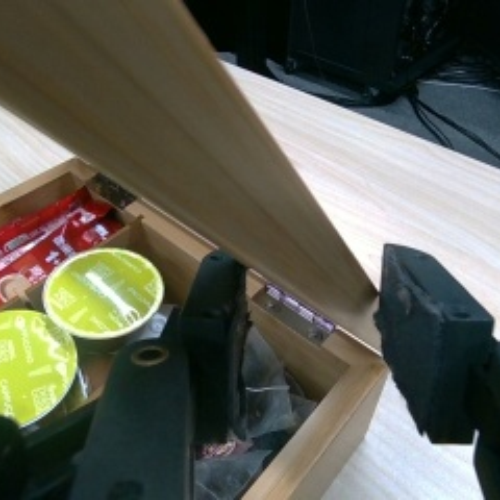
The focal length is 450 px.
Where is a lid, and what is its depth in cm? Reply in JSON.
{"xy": [107, 73], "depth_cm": 4.2}
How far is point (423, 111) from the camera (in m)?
1.76
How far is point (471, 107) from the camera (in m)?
1.79
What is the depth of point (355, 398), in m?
0.17
